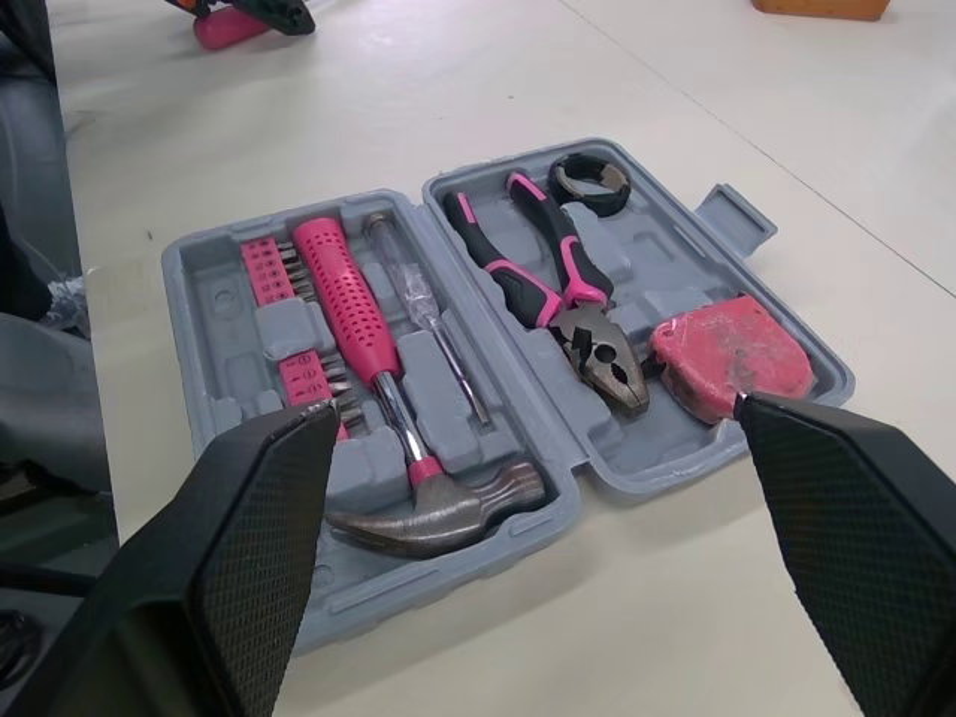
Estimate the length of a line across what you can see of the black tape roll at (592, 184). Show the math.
Real size ~ 4.4 cm
Edges: (549, 171), (627, 195)
Size in pixels = sqrt((627 - 549)**2 + (195 - 171)**2) = 82 px
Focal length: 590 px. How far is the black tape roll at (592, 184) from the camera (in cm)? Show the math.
Distance = focal length * real size / size in pixels = 590 * 4.4 / 82 = 31.7 cm
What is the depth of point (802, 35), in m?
0.505
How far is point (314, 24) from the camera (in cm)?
46.4
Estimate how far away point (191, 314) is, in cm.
25.3
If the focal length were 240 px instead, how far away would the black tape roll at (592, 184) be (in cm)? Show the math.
Distance = focal length * real size / size in pixels = 240 * 4.4 / 82 = 12.9 cm
